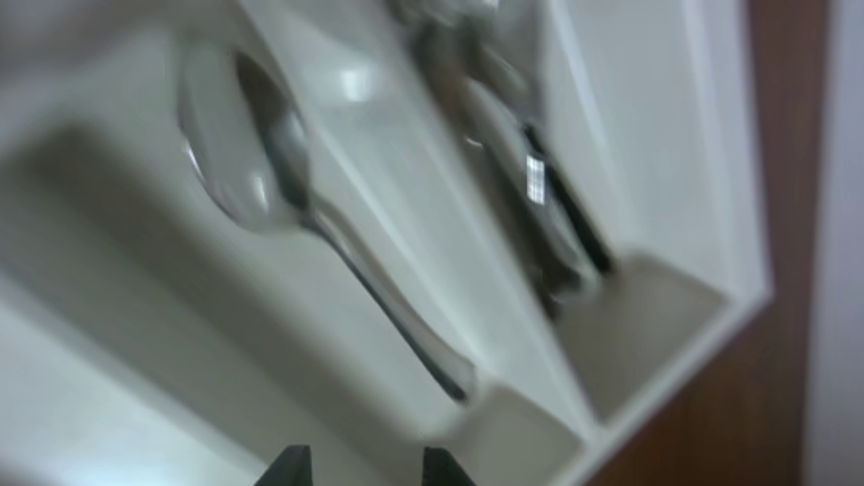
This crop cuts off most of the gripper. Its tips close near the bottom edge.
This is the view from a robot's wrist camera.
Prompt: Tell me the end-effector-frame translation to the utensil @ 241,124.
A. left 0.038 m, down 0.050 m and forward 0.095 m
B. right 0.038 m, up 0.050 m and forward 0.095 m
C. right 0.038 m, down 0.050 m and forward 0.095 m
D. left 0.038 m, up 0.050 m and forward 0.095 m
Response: D

